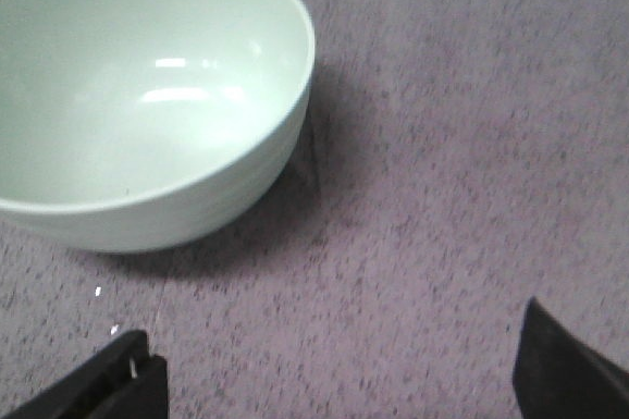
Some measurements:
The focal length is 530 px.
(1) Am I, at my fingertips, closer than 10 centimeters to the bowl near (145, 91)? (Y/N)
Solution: N
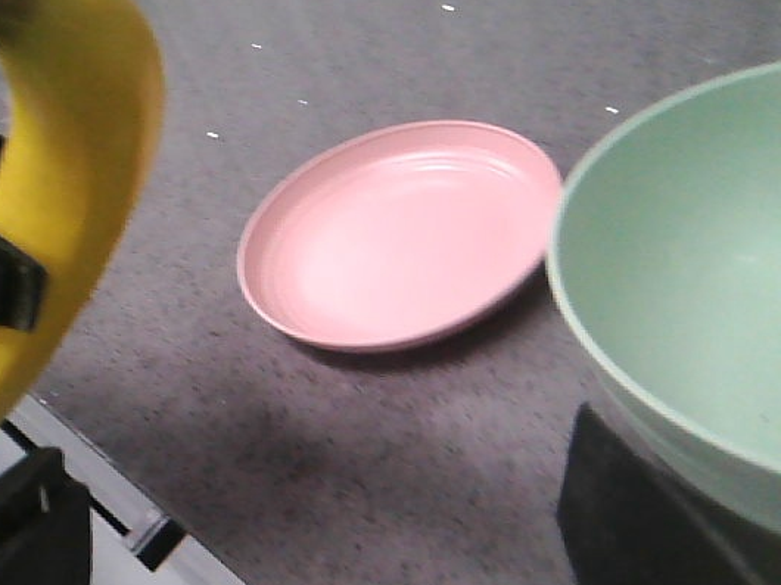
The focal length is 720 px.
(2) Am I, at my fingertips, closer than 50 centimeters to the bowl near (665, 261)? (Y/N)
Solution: Y
